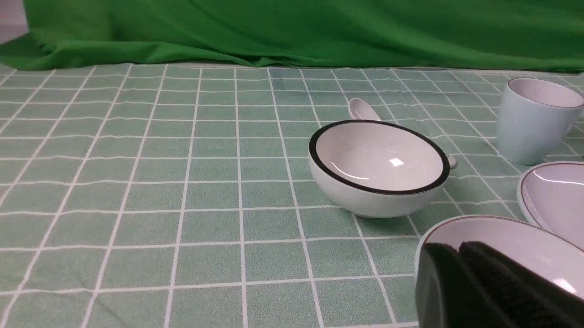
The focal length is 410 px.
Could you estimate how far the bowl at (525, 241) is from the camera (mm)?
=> About 297 mm.
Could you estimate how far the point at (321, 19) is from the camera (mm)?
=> About 608 mm.
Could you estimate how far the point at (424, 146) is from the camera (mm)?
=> About 361 mm.
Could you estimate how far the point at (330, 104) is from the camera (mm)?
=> About 529 mm.
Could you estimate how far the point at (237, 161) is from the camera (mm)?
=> About 408 mm.
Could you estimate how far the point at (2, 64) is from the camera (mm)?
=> About 551 mm.
